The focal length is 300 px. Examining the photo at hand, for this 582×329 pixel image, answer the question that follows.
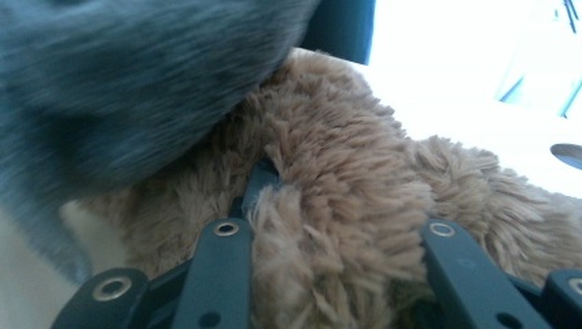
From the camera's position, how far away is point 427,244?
0.068 metres

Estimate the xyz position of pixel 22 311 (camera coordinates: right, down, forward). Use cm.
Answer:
(-15.1, 8.3, 16.7)

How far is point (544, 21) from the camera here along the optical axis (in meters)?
1.345

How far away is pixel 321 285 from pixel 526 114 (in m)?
0.408

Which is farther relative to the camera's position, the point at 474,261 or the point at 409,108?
the point at 409,108

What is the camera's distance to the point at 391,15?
1.568 meters

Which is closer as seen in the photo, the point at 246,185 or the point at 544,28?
the point at 246,185

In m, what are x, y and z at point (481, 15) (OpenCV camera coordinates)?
(0.874, -0.681, 1.356)

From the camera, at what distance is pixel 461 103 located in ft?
1.239

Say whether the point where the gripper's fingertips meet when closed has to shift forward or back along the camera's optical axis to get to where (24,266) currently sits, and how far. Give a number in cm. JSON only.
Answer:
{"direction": "forward", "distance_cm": 7.8}

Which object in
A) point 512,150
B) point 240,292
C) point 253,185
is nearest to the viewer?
point 240,292

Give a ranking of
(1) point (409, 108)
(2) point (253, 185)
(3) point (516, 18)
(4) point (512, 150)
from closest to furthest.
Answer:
1. (2) point (253, 185)
2. (4) point (512, 150)
3. (1) point (409, 108)
4. (3) point (516, 18)

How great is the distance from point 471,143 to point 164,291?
324 mm

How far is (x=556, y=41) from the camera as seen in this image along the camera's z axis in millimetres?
1382

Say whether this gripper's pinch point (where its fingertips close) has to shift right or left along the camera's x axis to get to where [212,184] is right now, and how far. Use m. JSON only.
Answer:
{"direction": "left", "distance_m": 0.037}

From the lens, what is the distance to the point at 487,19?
1.354 meters

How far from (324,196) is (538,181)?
0.269 meters

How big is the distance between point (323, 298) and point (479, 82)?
5.837 ft

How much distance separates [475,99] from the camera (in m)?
0.388

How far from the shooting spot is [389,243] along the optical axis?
7.2 cm

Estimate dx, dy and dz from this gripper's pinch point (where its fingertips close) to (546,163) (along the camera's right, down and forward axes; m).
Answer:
(0.231, -0.007, 0.165)

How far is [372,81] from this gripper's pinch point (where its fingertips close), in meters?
0.364

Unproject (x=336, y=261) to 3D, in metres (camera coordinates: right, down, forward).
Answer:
(0.011, 0.023, 0.070)

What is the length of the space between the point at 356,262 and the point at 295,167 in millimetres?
33

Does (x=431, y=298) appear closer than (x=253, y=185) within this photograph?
Yes

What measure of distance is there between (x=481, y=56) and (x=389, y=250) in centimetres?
173.4

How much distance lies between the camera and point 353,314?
0.067 m
